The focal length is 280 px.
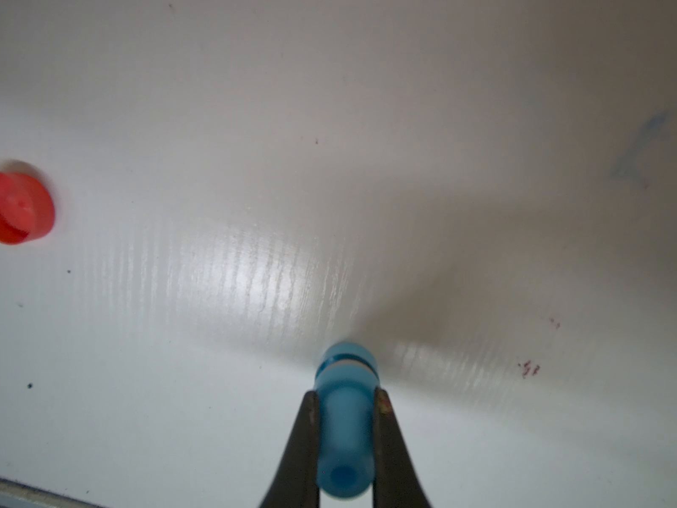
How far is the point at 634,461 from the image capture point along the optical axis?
123mm

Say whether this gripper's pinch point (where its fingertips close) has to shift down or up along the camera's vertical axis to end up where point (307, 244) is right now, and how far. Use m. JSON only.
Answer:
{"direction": "up", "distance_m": 0.053}

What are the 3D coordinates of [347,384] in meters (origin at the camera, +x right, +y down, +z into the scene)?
(0.003, 0.041, 0.096)

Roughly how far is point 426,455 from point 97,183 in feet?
0.574

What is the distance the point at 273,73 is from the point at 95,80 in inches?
2.55

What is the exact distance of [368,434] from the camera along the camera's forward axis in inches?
3.02

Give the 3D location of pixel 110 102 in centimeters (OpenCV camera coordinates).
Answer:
(-8.3, -5.2, 10.4)

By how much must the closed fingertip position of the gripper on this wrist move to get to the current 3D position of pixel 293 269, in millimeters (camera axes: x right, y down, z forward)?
(-21, -44, 19)

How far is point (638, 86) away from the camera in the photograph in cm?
9.3

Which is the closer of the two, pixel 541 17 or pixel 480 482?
pixel 541 17

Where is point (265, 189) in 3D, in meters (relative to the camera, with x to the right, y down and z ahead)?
(-0.027, -0.023, 0.108)

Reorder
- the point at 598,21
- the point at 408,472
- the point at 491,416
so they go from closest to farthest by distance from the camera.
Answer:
1. the point at 408,472
2. the point at 598,21
3. the point at 491,416

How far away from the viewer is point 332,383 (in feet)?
0.319

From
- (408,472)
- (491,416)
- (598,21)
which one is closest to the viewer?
(408,472)

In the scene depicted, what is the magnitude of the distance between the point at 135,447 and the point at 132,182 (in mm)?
117

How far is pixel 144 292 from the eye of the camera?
4.76 inches

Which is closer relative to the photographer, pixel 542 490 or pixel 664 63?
pixel 664 63

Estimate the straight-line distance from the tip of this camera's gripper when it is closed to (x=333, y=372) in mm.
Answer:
13

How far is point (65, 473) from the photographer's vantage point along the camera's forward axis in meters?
0.147

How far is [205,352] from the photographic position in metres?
0.126

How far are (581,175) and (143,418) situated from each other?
20.6 centimetres

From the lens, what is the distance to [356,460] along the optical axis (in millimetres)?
71

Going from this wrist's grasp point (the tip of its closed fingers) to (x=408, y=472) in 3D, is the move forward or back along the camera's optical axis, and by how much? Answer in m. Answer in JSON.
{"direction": "back", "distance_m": 0.034}

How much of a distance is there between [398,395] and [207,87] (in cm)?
13.6

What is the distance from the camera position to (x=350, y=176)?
10.5cm

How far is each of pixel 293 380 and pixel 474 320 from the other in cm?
8.0

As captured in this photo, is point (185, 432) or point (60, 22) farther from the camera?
point (185, 432)
